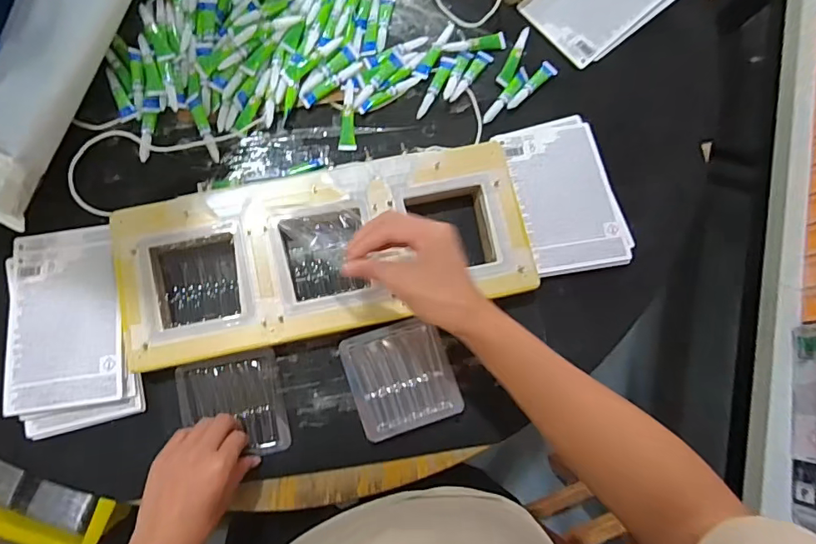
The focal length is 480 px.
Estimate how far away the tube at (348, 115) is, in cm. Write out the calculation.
Endpoints: (347, 80), (347, 151)
Real size ≈ 8.4 cm
Apparent size = 151 - 80 = 71 px
Depth = focal length · real size / apparent size = 480 · 8.4 / 71 = 56.8 cm
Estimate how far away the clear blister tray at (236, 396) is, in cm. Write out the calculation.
Endpoints: (180, 419), (283, 399)
Real size ≈ 10.7 cm
Apparent size = √((283 - 180)² + (419 - 399)²) = 105 px
Depth = focal length · real size / apparent size = 480 · 10.7 / 105 = 48.9 cm
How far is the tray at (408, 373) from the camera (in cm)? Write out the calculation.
Endpoints: (383, 326), (419, 428)
Real size ≈ 11.3 cm
Apparent size = √((419 - 383)² + (428 - 326)²) = 108 px
Depth = focal length · real size / apparent size = 480 · 11.3 / 108 = 50.2 cm
